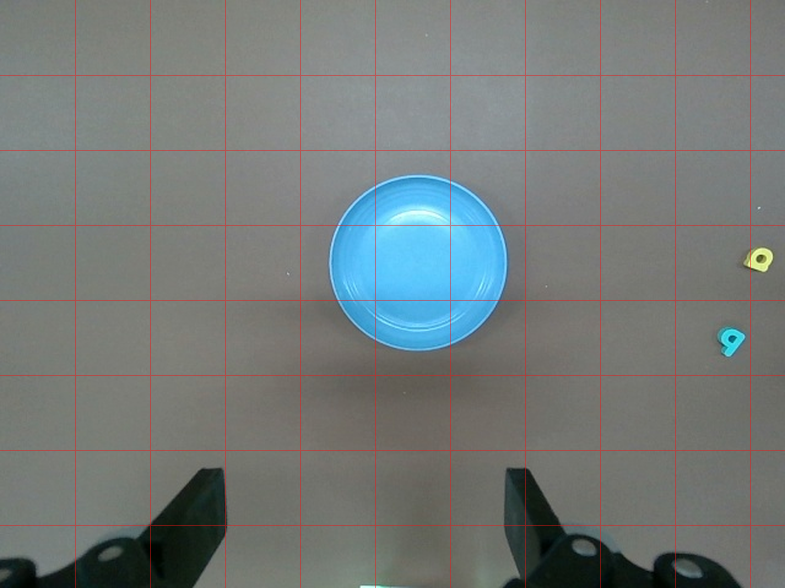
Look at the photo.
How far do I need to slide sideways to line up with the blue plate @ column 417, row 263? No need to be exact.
right 34 millimeters
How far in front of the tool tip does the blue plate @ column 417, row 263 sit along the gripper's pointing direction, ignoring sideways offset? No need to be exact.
~388 millimeters
